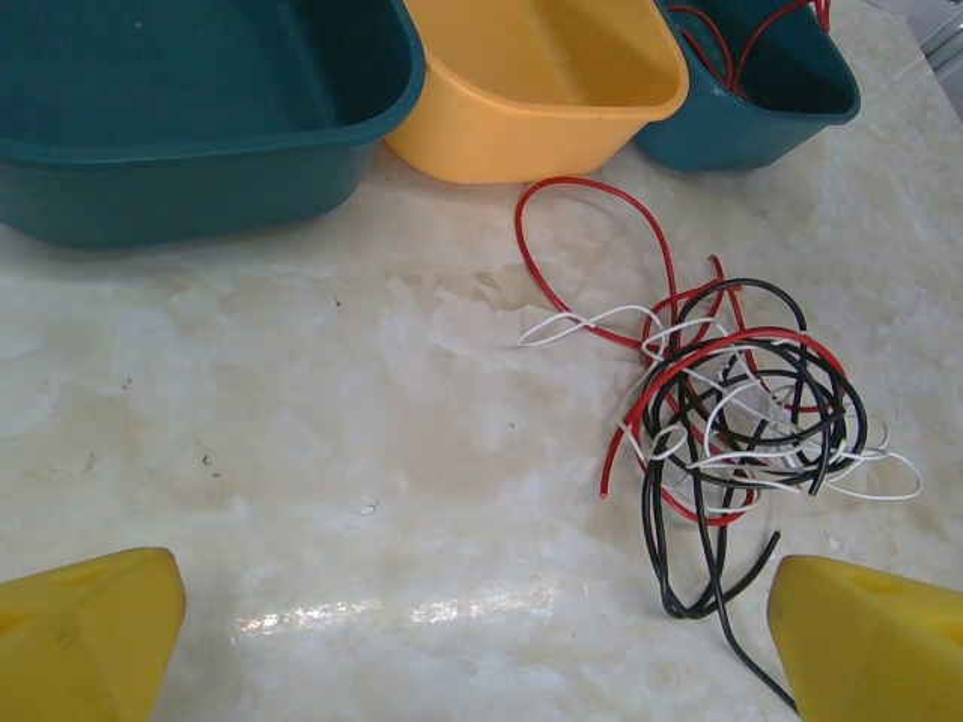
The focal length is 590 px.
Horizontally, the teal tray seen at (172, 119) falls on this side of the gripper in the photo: left
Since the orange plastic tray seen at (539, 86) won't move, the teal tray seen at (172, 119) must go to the right in the image to meet it.
